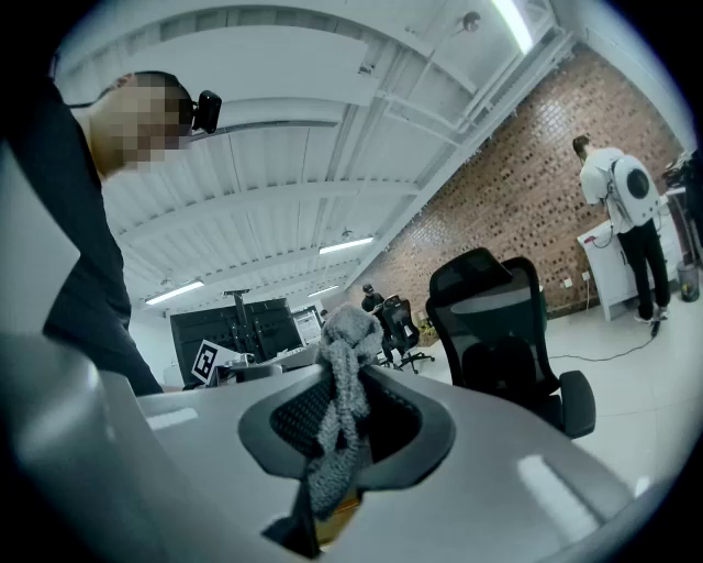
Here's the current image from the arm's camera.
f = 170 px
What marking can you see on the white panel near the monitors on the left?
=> It has a bold black-and-white square marker pattern on it.
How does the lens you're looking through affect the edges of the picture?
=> Fisheye distortion with dark, rounded corners.
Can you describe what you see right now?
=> A gripper holds a grey fuzzy cloth in an office with black chairs, monitors, a brick wall and a few people.
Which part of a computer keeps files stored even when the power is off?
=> The storage drive, such as an SSD.
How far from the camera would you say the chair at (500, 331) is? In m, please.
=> 0.53 meters
